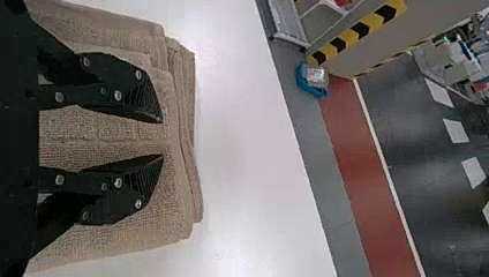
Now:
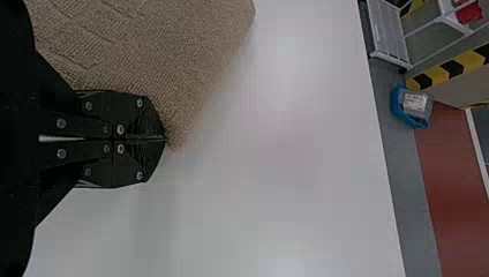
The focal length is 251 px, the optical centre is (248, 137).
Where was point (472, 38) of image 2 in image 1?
[348, 18]
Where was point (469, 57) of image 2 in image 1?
[348, 34]
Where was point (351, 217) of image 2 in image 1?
[260, 135]
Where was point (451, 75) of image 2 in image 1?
[338, 50]
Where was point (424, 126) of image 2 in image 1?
[325, 95]
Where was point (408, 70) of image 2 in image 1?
[307, 49]
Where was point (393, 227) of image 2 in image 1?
[295, 142]
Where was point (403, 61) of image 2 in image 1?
[301, 41]
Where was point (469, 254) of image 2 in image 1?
[368, 193]
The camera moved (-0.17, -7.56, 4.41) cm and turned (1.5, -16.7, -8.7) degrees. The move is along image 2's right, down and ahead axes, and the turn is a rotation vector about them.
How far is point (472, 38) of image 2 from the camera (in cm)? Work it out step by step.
In image 1: (348, 18)
Lens distortion: small
With the camera's turn undone = (348, 18) rotated by (-1.5, 16.7, 8.7) degrees = (466, 29)
Shift in y = 29 - 38 = -9 px, too small to triangulate
Estimated depth ≈ 157.1 cm
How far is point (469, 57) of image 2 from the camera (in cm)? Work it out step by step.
In image 1: (348, 34)
Lens distortion: small
With the camera's turn undone = (348, 34) rotated by (-1.5, 16.7, 8.7) degrees = (463, 48)
Shift in y = 48 - 57 = -9 px, too small to triangulate
Estimated depth ≈ 159.1 cm
